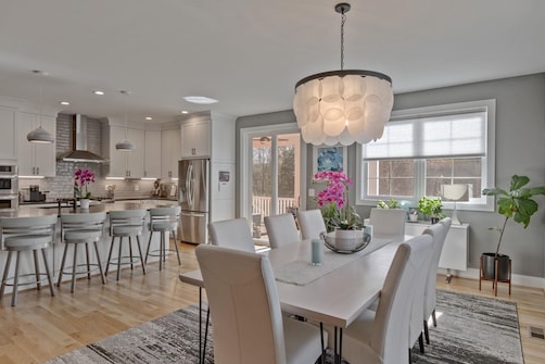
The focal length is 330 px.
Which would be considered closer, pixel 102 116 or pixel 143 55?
pixel 143 55

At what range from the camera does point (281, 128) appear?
6216 mm

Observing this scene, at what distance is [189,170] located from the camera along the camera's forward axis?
673 cm

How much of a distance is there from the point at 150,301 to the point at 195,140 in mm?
3690

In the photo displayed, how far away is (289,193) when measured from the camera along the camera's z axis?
6.28 meters

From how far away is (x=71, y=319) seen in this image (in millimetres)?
3192

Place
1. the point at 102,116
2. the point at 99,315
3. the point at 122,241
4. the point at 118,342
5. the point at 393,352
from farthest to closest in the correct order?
the point at 102,116 > the point at 122,241 > the point at 99,315 > the point at 118,342 > the point at 393,352

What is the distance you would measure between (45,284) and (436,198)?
5.03 meters

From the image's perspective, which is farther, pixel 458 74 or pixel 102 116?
pixel 102 116

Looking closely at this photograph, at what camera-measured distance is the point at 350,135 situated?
2388 mm

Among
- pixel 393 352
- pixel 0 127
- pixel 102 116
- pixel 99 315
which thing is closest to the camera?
pixel 393 352

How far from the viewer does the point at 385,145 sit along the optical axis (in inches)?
195

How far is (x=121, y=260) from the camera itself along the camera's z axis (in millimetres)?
4642

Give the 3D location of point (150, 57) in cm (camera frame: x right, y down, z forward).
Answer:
(-129, -133, 365)

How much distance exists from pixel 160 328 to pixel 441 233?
7.99 feet

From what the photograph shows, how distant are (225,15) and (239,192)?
4.45m

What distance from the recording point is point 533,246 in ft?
12.4

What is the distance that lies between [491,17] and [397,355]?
2.60 metres

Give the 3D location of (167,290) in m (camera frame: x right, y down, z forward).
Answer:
(-1.20, 1.25, 3.97)

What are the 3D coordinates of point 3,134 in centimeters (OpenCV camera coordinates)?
(-421, -76, 560)

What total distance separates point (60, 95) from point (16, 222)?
261 centimetres

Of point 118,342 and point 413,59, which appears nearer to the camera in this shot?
point 118,342

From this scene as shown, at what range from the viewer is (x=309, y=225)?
11.4 ft
